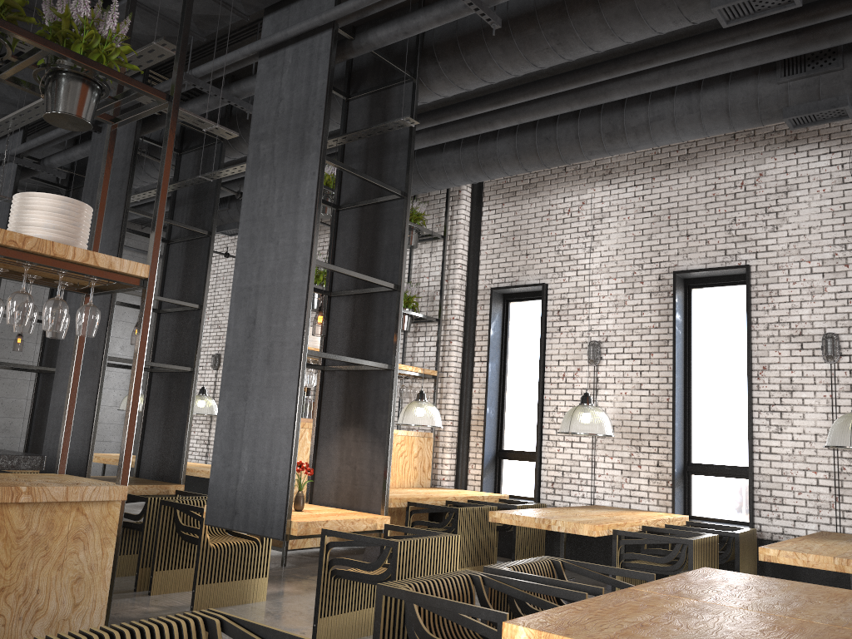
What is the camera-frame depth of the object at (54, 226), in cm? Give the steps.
Opposite edges: (7, 228), (90, 227)
Physical span across the view ~ 38.1 cm
Apparent span = sqrt((90 - 7)**2 + (228 - 227)**2) = 83 px
Focal length ~ 740 px
Depth = focal length * physical span / apparent span = 740 * 38.1 / 83 = 339.7 cm
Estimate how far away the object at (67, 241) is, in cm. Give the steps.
Opposite edges: (25, 235), (88, 241)
Physical span across the view ~ 29.0 cm
Apparent span = sqrt((88 - 25)**2 + (241 - 235)**2) = 63 px
Depth = focal length * physical span / apparent span = 740 * 29.0 / 63 = 340.6 cm
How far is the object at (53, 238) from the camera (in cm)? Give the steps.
Opposite edges: (24, 234), (88, 234)
Physical span across the view ~ 29.3 cm
Apparent span = 88 - 24 = 64 px
Depth = focal length * physical span / apparent span = 740 * 29.3 / 64 = 338.8 cm
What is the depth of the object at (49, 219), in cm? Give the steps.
Opposite edges: (8, 220), (91, 219)
Physical span across the view ~ 38.1 cm
Apparent span = sqrt((91 - 8)**2 + (220 - 219)**2) = 83 px
Depth = focal length * physical span / apparent span = 740 * 38.1 / 83 = 339.7 cm
